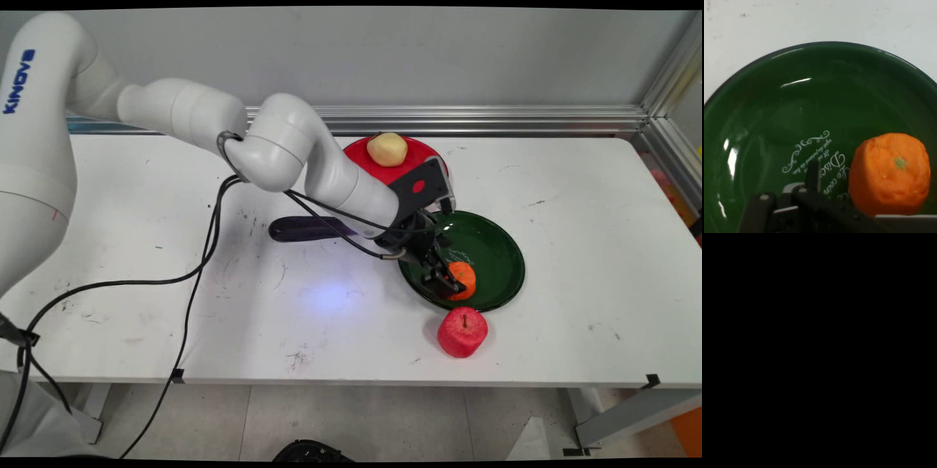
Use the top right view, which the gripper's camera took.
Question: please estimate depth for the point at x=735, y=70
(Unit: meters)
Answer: Roughly 0.298 m.

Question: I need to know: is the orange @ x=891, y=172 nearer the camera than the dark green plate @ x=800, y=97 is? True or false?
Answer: True

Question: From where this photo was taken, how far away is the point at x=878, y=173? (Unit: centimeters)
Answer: 19.3 cm or so.

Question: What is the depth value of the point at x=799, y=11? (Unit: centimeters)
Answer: That's 33.0 cm.

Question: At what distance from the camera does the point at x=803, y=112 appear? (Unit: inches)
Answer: Maybe 10.5 in.

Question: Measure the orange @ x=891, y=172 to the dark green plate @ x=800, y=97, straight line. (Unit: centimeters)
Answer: The distance is about 11.5 cm.

